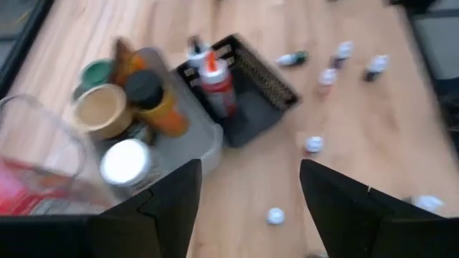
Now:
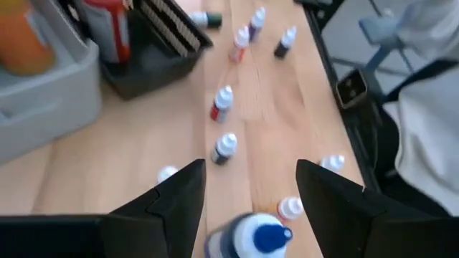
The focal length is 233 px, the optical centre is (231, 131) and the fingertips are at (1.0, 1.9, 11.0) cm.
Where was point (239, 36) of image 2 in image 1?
[325, 78]
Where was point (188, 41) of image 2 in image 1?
[280, 94]
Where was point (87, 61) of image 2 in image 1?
[214, 147]
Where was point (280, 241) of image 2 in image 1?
out of view
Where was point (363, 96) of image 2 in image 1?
out of view
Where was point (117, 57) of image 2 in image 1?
[227, 114]
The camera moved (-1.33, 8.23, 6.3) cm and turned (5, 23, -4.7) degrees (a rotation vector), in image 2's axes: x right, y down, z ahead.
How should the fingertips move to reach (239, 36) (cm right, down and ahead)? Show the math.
Match in image 1: (325, 78)
Lens distortion: small
Corrected for the turn = (325, 78) rotated by (-5, -23, 4.7) degrees = (229, 106)
Disparity in y = 106 - 36 = 70 px
Pixels from centre = 106 - 131 = -25 px
Depth = (focal length * move down - pixels from centre * move ahead) / disparity = (233 * 8.23 - (-25) * 6.3) / 70 = (1917.59 - (-157.5)) / 70 = 2075.09 / 70 = 29.6 cm
Right of the camera = (x - centre x) * depth / focal length = (239 - 231) * 29.6 / 233 = 1.0 cm
Down from the camera = (y - centre y) * depth / focal length = (36 - 131) * 29.6 / 233 = -12.1 cm
Offset = (right, down, depth) - fingertips = (1.0, -12.1, 29.6) - (1.0, 1.9, 11.0) = (0.0, -14.0, 18.6) cm
Between the fingers? no
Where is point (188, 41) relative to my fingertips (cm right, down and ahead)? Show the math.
Match in image 1: (280, 94)
Lens distortion: small
Corrected for the turn = (280, 94) rotated by (-5, -23, 4.7) degrees = (187, 115)
Disparity in y = 115 - 41 = 74 px
Pixels from centre = 115 - 131 = -16 px
Depth = (focal length * move down - pixels from centre * move ahead) / disparity = (233 * 8.23 - (-16) * 6.3) / 74 = (1917.59 - (-100.8)) / 74 = 2018.39 / 74 = 27.3 cm
Right of the camera = (x - centre x) * depth / focal length = (188 - 231) * 27.3 / 233 = -5.0 cm
Down from the camera = (y - centre y) * depth / focal length = (41 - 131) * 27.3 / 233 = -10.5 cm
Offset = (right, down, depth) - fingertips = (-5.0, -10.5, 27.3) - (1.0, 1.9, 11.0) = (-6.0, -12.4, 16.3) cm
Between the fingers? no
